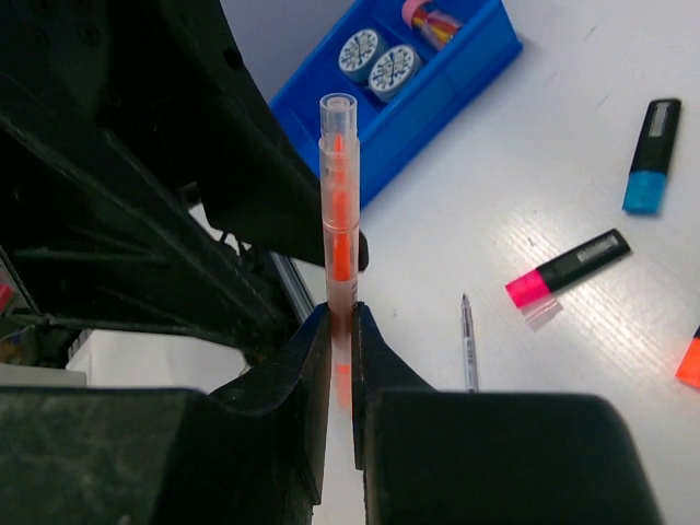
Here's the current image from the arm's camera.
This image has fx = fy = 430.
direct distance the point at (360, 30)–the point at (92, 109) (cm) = 52
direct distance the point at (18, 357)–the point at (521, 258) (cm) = 259
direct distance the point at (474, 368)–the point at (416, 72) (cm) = 32
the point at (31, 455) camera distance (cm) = 3
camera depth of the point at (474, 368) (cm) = 40
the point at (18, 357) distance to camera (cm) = 213
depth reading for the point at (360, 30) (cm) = 57
